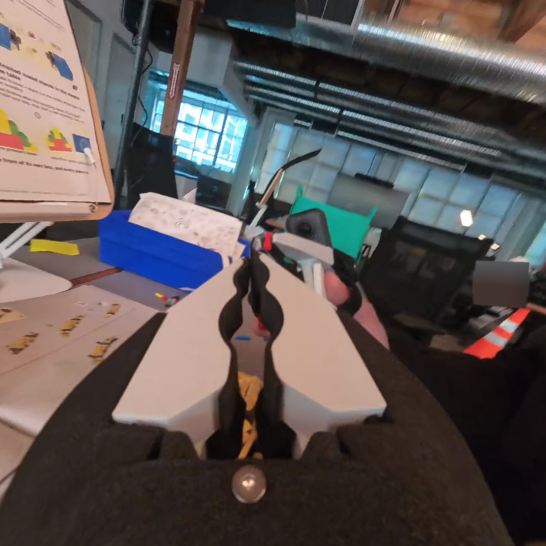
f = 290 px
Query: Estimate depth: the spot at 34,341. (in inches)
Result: Somewhere near 11.3 in.
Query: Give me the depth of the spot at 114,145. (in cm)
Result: 471.1 cm or so.
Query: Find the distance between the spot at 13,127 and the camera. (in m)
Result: Somewhere near 0.312 m.
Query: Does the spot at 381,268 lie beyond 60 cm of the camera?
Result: yes
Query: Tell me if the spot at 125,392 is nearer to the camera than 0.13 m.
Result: yes
